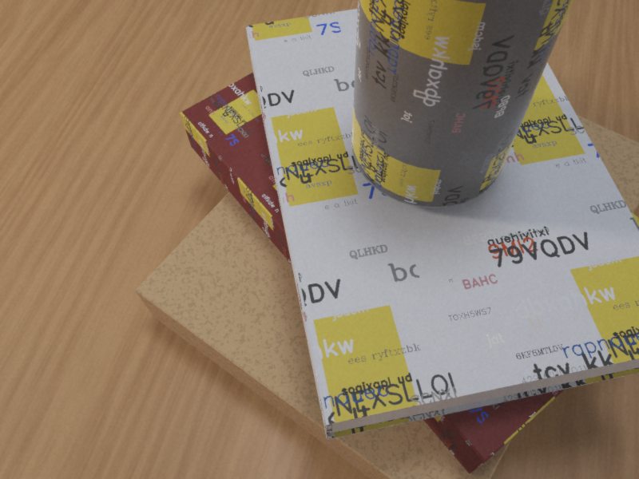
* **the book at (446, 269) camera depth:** 9 inches.
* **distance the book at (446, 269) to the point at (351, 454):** 4 inches.
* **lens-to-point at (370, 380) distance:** 8 inches.
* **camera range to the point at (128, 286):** 13 inches.
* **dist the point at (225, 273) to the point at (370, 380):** 4 inches.
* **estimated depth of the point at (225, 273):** 11 inches.
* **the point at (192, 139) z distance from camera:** 12 inches.
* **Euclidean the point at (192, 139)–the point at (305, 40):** 3 inches.
